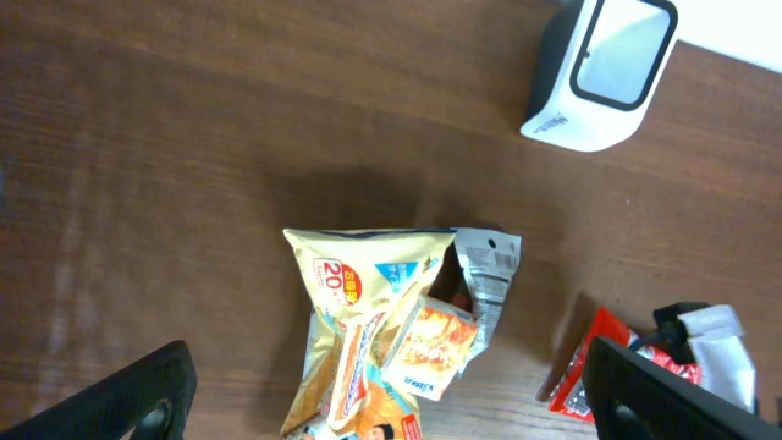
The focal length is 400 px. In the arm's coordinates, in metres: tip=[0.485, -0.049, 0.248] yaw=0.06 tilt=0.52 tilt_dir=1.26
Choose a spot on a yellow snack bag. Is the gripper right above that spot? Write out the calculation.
Yellow snack bag: at (370, 269)
Spot straight below the gripper: (335, 275)
Error right in the image: about 0.025 m
Error up in the image: about 0.004 m
Image right, in the arm's axes = (cos(yaw), sin(yaw)) = (cos(0.06), sin(0.06)) = (0.998, 0.060)
Image up, in the arm's axes = (-sin(yaw), cos(yaw)) = (-0.060, 0.998)
Move = error right * image right + error up * image up = 0.025 * (0.998, 0.060) + 0.004 * (-0.060, 0.998) = (0.025, 0.005) m
Goal = tip + move = (0.485, -0.049) + (0.025, 0.005) = (0.510, -0.044) m
Length of the move = sqrt(0.025^2 + 0.005^2) = 0.025 m
Lined up (within 0.02 m)? 0.025 >= 0.02, so no
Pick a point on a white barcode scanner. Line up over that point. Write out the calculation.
White barcode scanner: at (609, 37)
Spot straight below the gripper: (335, 275)
Error right in the image: about 0.210 m
Error up in the image: about 0.188 m
Image right, in the arm's axes = (cos(yaw), sin(yaw)) = (cos(0.06), sin(0.06)) = (0.998, 0.060)
Image up, in the arm's axes = (-sin(yaw), cos(yaw)) = (-0.060, 0.998)
Move = error right * image right + error up * image up = 0.210 * (0.998, 0.060) + 0.188 * (-0.060, 0.998) = (0.198, 0.200) m
Goal = tip + move = (0.485, -0.049) + (0.198, 0.200) = (0.683, 0.151) m
Length of the move = sqrt(0.198^2 + 0.200^2) = 0.281 m
Lined up before the move (within 0.02 m)? 0.281 >= 0.02, so no
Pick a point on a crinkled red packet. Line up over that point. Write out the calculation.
Crinkled red packet: at (568, 396)
Spot straight below the gripper: (335, 275)
Error right in the image: about 0.232 m
Error up in the image: about -0.127 m
Image right, in the arm's axes = (cos(yaw), sin(yaw)) = (cos(0.06), sin(0.06)) = (0.998, 0.060)
Image up, in the arm's axes = (-sin(yaw), cos(yaw)) = (-0.060, 0.998)
Move = error right * image right + error up * image up = 0.232 * (0.998, 0.060) + (-0.127) * (-0.060, 0.998) = (0.239, -0.113) m
Goal = tip + move = (0.485, -0.049) + (0.239, -0.113) = (0.724, -0.162) m
Length of the move = sqrt(0.239^2 + (-0.113)^2) = 0.264 m
Lined up before the move (within 0.02 m)? 0.264 >= 0.02, so no
